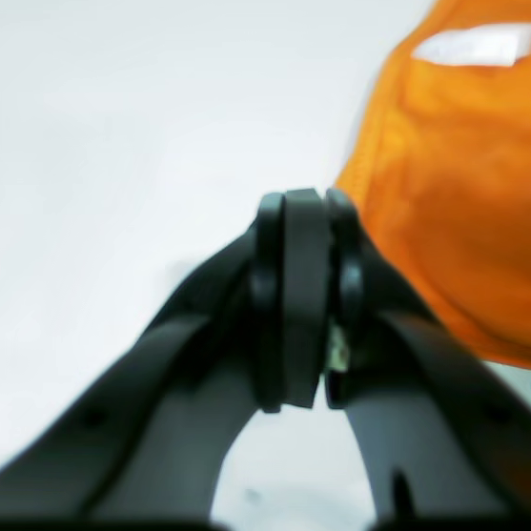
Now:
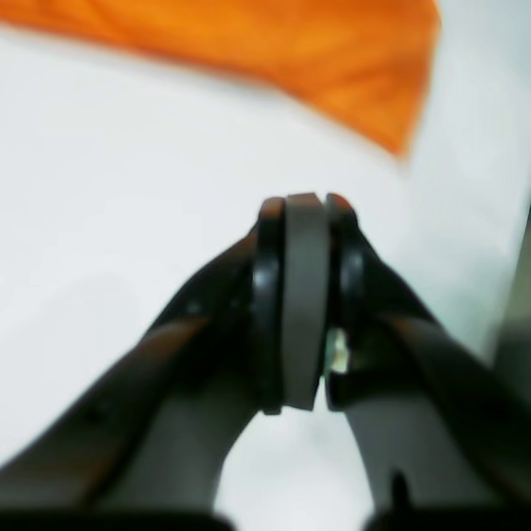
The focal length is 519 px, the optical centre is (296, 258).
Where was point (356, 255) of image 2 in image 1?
on the gripper
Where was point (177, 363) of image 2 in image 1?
on the gripper
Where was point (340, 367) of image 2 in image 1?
on the gripper
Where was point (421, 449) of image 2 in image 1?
on the gripper
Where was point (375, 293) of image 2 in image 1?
on the gripper
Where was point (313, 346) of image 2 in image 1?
on the gripper
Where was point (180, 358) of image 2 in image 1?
on the gripper
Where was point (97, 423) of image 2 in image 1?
on the gripper
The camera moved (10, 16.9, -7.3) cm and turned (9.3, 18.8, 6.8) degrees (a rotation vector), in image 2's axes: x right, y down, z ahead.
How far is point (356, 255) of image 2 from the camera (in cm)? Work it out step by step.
In image 1: it moves with the camera, so can't triangulate
Depth ≈ 9.7 cm
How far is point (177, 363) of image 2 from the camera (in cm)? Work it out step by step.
In image 1: it moves with the camera, so can't triangulate
Depth ≈ 7.5 cm
